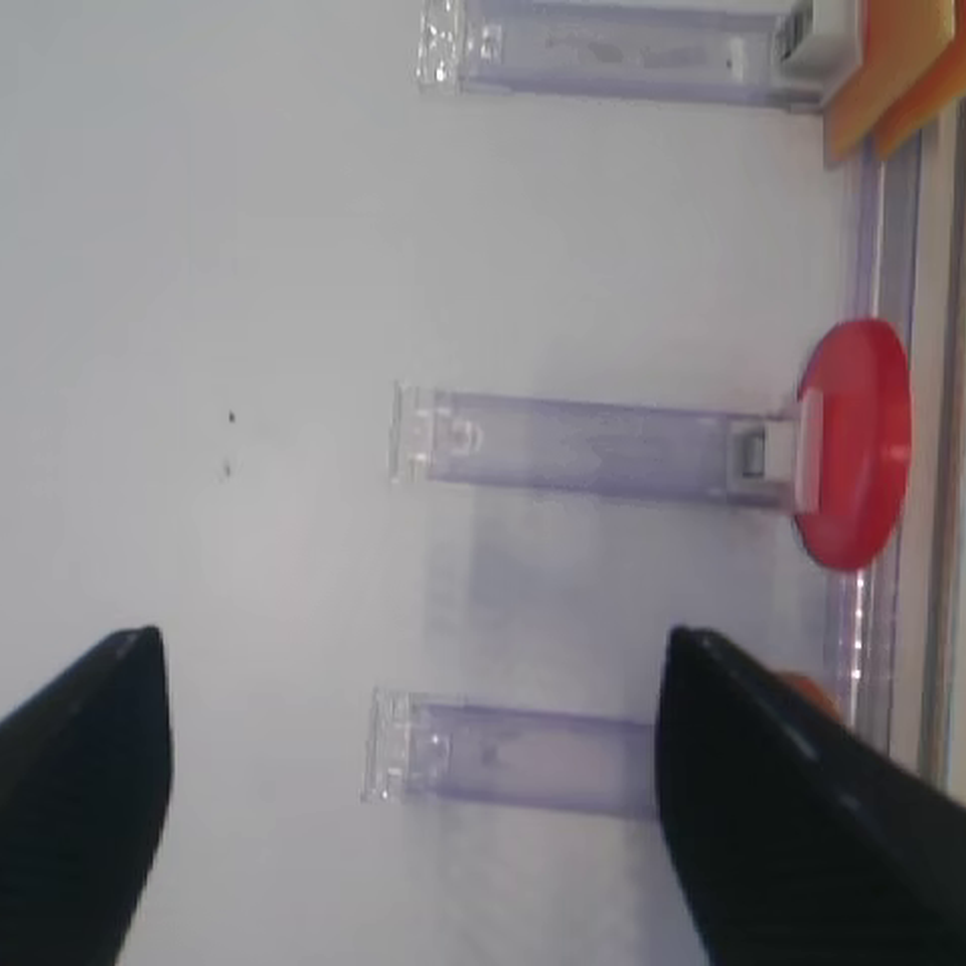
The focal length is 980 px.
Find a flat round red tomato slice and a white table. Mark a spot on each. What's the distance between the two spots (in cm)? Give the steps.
Flat round red tomato slice: at (854, 443), depth ≈ 30.3 cm
White table: at (63, 304), depth ≈ 38.5 cm
Gap in the image plane ≈ 27.6 cm
Depth gap = 38.5 - 30.3 = 8.2 cm
Distance = √(gap in the image plane² + depth gap²) = √(27.6² + 8.2²) = 28.8 cm
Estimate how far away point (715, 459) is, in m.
0.37
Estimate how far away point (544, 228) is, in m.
0.38
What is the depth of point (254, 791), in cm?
36.9
